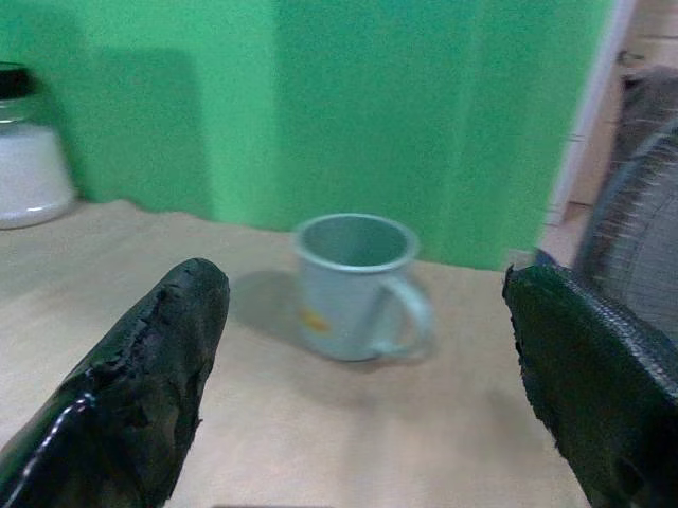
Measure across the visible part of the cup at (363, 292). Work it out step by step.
Physical size ≈ 10.5 cm
Edge pixels: (360, 214), (366, 360)
Size in pixels = √((366 - 360)² + (360 - 214)²) = 146 px
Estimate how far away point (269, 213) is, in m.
0.458
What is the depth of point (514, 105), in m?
0.337
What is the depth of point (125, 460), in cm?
6.1
